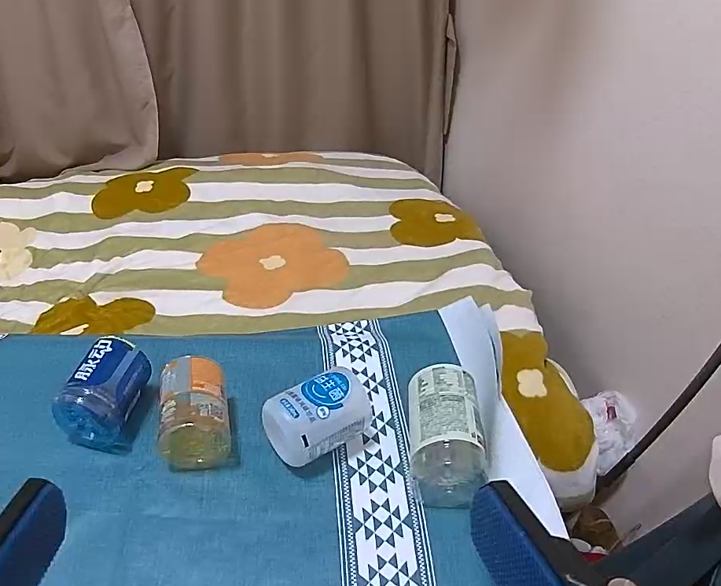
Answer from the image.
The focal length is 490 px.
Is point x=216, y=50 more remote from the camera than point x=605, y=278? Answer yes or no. yes
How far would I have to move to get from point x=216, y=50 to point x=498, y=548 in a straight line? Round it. They're about 1.48 m apart.
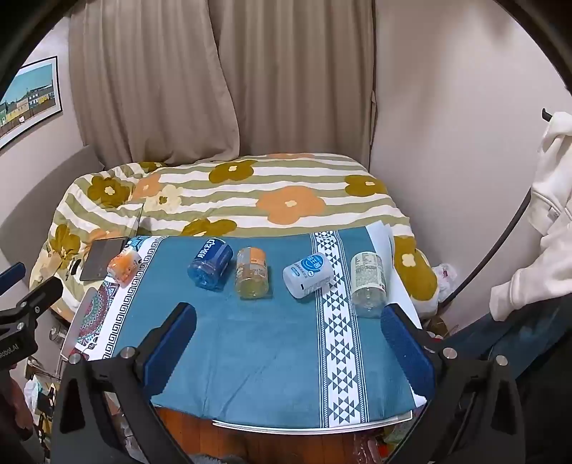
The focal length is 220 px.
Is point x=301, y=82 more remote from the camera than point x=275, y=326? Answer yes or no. yes
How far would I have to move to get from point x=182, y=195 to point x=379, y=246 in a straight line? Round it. They're about 0.99 m apart.
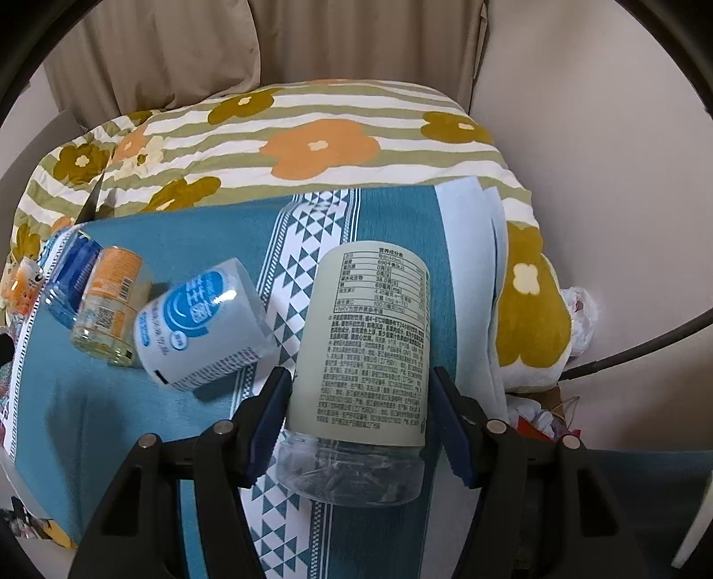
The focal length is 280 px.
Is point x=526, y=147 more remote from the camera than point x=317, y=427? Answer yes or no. yes
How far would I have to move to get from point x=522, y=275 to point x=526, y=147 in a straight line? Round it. They're about 0.61 m apart.
